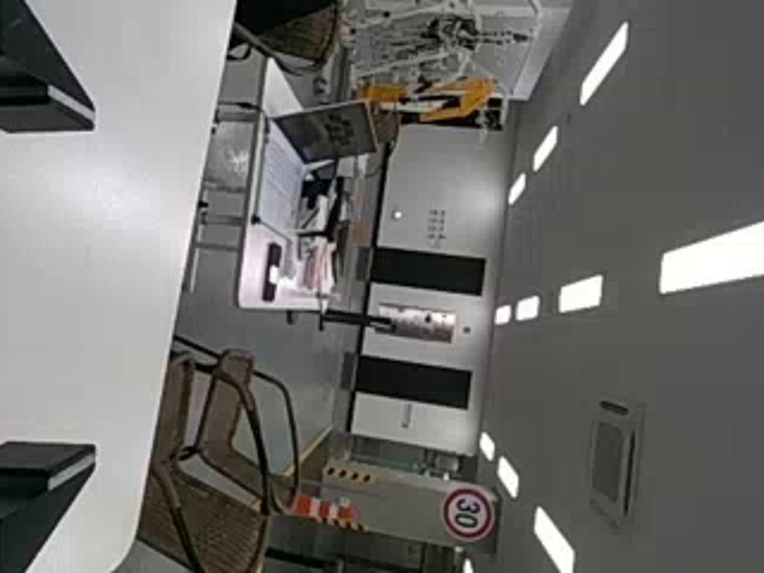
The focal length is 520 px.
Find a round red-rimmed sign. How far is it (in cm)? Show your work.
Location: (469, 507)
Edges: (469, 488), (469, 540)
Size in pixels = 540 - 488 = 52 px
True size ≈ 44.3 cm
Depth = focal length · true size / size in pixels = 520 · 44.3 / 52 = 443.0 cm
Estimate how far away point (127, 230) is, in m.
0.525
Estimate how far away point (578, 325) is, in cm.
500.1
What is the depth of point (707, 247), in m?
2.902
